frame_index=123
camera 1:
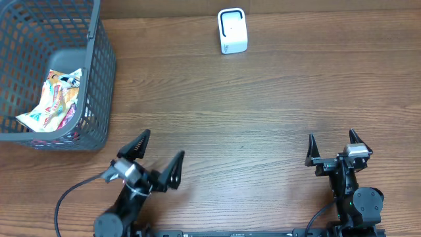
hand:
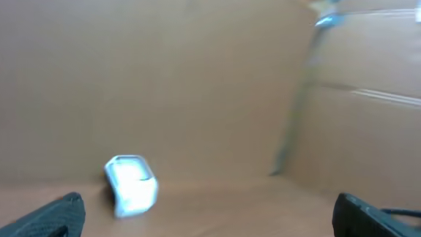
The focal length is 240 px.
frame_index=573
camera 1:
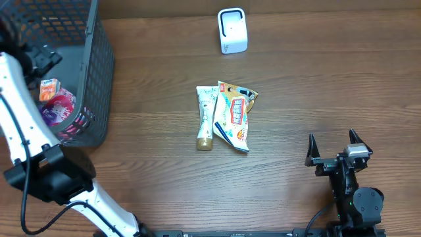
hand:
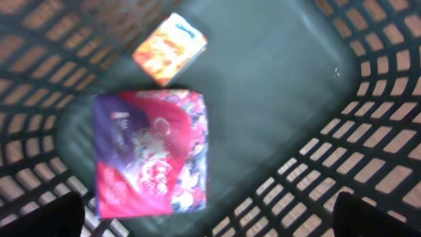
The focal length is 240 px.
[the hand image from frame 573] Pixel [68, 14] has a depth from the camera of 6.6 inches.
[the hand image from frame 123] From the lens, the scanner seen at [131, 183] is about 20.0 inches away.
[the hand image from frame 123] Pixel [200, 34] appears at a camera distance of 26.7 inches.
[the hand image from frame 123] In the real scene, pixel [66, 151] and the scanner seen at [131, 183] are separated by 8.0 inches, point to point.
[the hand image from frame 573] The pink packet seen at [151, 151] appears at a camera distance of 9.4 inches.
